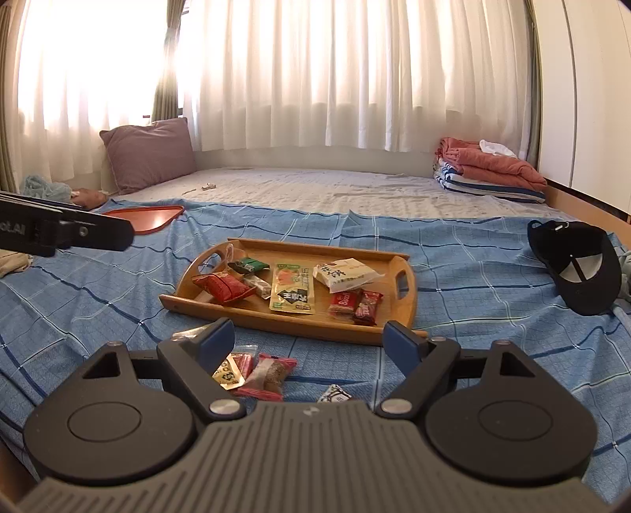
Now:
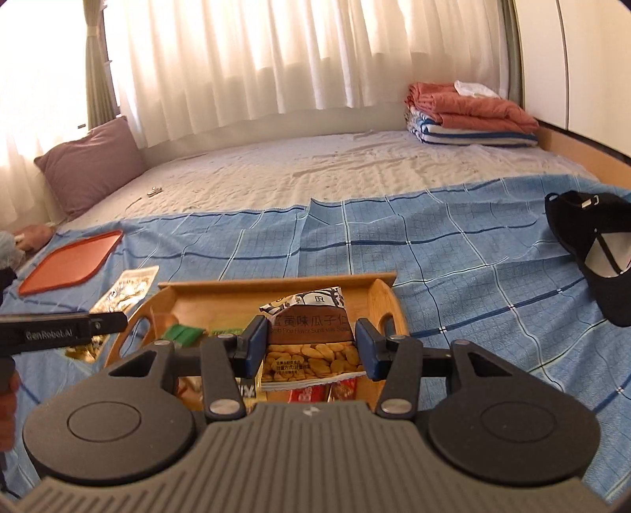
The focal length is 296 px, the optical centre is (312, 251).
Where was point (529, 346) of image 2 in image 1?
[500, 306]
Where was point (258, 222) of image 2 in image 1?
[306, 218]
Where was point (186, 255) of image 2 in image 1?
[249, 227]
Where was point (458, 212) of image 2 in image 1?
[462, 233]
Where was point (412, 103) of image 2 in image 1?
[441, 155]
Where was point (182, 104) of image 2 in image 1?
[240, 119]
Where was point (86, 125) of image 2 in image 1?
[150, 117]
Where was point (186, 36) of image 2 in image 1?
[255, 60]
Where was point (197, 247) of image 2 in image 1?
[258, 224]
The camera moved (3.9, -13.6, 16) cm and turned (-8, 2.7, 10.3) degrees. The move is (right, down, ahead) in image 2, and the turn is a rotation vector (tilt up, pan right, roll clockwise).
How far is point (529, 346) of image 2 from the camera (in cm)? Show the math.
In image 1: (500, 306)
Lens distortion: too large to triangulate
Depth by eye: about 26.3 cm
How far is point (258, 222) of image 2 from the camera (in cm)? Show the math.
In image 1: (306, 218)
Lens distortion: small
Corrected for the turn = (306, 218) rotated by (8, -2.7, -10.3) degrees = (282, 178)
Shift in y = 178 - 222 = -44 px
Pixels from centre = 178 - 251 = -73 px
Depth = (focal length * move down - pixels from centre * move ahead) / shift = (296 * (-13.6) - (-73) * 16) / (-44) = (-4025.6 - (-1168)) / (-44) = -2857.6 / (-44) = 64.9 cm
